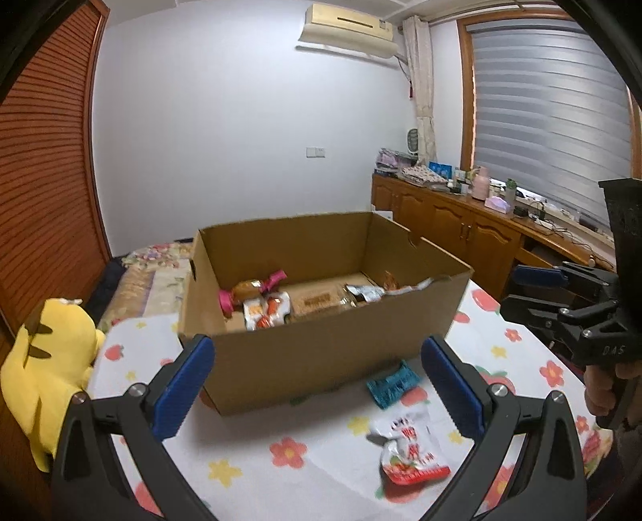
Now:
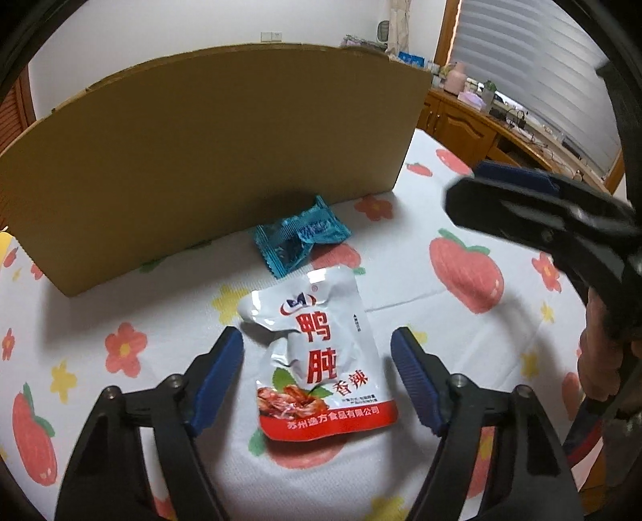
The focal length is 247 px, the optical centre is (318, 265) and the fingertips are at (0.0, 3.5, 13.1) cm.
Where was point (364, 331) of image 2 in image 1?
[432, 433]
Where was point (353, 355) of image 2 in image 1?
[427, 446]
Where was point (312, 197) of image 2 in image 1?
[399, 359]
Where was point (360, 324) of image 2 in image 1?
[430, 430]
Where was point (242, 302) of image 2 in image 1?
[370, 425]
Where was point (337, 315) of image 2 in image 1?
[419, 427]
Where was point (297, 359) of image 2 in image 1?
[402, 450]
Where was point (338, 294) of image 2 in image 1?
[418, 417]
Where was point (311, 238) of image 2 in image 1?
[402, 387]
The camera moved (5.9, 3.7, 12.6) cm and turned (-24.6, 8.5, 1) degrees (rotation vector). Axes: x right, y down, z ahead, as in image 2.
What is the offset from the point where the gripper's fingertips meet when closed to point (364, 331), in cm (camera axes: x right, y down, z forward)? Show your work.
Match in image 1: (432, 433)
Lens distortion: too large to triangulate
Estimated depth ≈ 13.1 cm
Right of the camera = (x - centre x) × depth / focal length = (364 - 318) × 13.1 / 247 = 2.4 cm
Down from the camera = (y - centre y) × depth / focal length = (331 - 265) × 13.1 / 247 = 3.5 cm
From the fingertips = (right, down, depth) - fingertips = (2.4, 3.5, 13.1) - (0.0, 3.5, 13.1) = (2.4, 0.0, 0.0) cm
Between the fingers? maybe
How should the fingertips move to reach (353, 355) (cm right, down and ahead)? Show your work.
Match in image 1: (427, 446)
Lens distortion: too large to triangulate
Estimated depth ≈ 11.9 cm
Right of the camera ≈ 1.8 cm
Down from the camera ≈ 4.6 cm
From the fingertips = (right, down, depth) - fingertips = (1.8, 4.6, 11.9) - (0.0, 3.5, 13.1) = (1.8, 1.1, -1.2) cm
Between the fingers? yes
